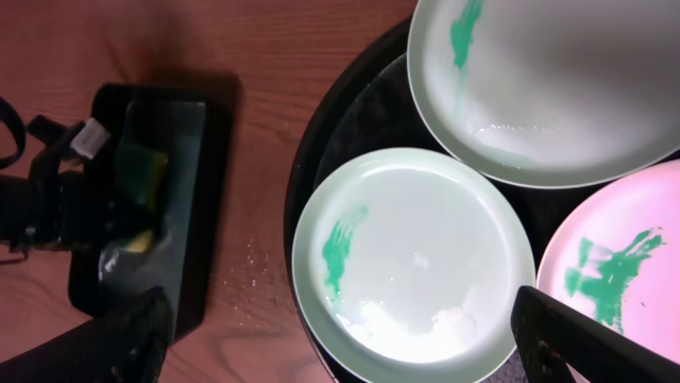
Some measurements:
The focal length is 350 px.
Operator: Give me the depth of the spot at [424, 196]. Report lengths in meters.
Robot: 0.271
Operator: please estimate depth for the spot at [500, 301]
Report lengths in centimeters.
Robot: 24.4
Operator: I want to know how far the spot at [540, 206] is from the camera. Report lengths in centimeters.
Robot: 24.0
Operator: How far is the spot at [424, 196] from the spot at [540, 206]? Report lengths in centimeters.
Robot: 8.0
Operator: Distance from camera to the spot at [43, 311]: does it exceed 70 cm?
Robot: no
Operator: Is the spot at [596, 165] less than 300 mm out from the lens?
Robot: yes
